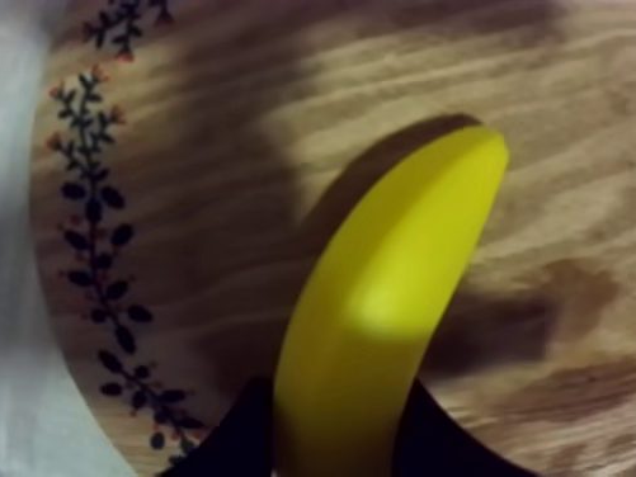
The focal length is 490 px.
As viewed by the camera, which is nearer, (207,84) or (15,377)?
(207,84)

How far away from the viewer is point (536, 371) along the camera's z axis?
15.0 centimetres

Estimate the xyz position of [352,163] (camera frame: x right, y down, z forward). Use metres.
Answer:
(0.009, -0.020, 0.131)

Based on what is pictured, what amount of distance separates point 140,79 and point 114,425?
0.114 metres

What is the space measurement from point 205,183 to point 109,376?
0.238ft

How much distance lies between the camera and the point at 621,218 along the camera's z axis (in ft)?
0.440

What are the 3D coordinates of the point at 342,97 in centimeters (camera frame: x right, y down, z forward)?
(0.6, -3.7, 12.6)

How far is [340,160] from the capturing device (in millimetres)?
131

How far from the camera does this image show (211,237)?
136mm

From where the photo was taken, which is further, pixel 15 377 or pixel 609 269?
pixel 15 377

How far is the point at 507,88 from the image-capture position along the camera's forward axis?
12.5cm

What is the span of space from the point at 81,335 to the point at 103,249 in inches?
1.24

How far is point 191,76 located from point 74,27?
0.131ft

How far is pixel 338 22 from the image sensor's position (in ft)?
0.396

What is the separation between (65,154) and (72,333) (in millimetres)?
57

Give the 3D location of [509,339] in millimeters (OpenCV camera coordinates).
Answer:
(61, 32, 147)

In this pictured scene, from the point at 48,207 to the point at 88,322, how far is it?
3.8cm

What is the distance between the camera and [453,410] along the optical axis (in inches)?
6.07

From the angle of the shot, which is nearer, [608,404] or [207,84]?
[207,84]

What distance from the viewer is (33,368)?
0.524 feet

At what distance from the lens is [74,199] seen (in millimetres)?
131
